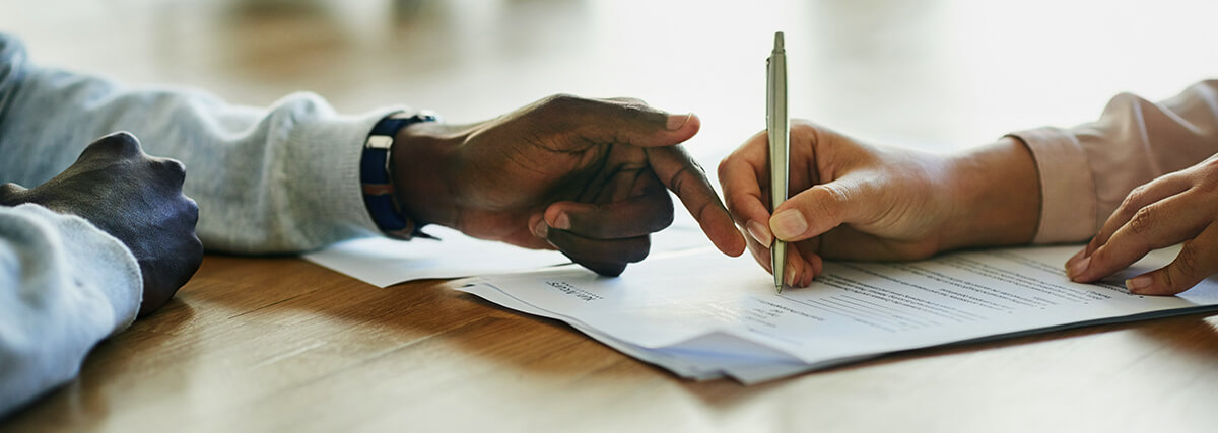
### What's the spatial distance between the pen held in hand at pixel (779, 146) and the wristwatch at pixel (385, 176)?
27.7 centimetres

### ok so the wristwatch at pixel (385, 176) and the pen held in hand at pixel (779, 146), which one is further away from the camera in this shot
The wristwatch

